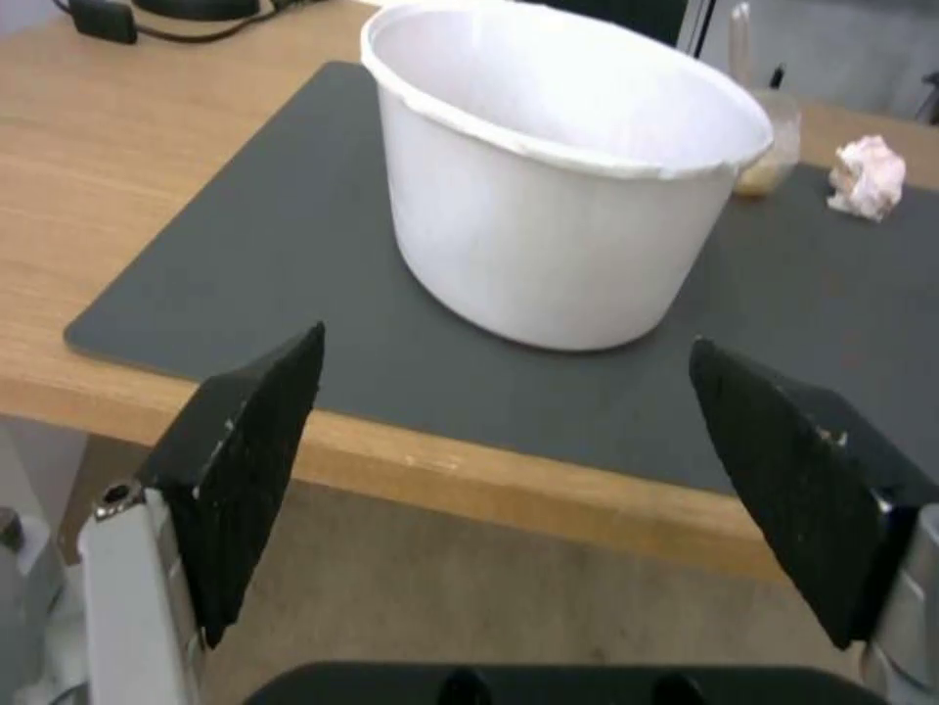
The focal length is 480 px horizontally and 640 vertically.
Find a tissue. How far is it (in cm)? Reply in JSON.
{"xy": [869, 172], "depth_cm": 42.6}
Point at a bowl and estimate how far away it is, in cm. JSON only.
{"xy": [565, 155], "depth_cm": 18.2}
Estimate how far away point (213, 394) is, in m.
0.09
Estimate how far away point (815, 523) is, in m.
0.08
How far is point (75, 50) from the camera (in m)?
0.44
